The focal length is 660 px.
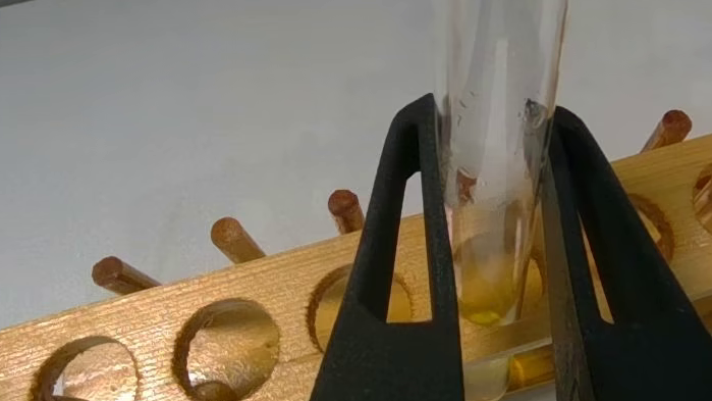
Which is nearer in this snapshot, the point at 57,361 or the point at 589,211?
the point at 589,211

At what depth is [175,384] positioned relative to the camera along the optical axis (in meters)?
0.142

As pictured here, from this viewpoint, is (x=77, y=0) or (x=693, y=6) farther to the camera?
(x=77, y=0)

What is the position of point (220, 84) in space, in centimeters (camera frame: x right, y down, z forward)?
(-5.5, -4.9, 27.9)

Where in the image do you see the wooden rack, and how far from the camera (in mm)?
[249, 290], 146 mm

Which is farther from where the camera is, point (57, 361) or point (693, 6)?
point (693, 6)

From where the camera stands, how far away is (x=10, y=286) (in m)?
0.259

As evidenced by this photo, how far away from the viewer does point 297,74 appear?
27.4 cm

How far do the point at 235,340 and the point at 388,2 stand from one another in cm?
18.1

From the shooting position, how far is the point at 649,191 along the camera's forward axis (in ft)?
0.458

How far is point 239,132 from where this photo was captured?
0.880ft

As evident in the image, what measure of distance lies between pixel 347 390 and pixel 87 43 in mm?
267

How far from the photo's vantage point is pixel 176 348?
14.5 centimetres

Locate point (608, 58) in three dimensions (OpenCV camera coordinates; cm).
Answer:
(10.2, -5.7, 25.2)

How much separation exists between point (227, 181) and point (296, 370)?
0.134 metres

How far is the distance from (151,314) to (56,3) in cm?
22.0

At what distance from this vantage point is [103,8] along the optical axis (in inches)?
12.04

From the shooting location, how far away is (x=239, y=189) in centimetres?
25.8
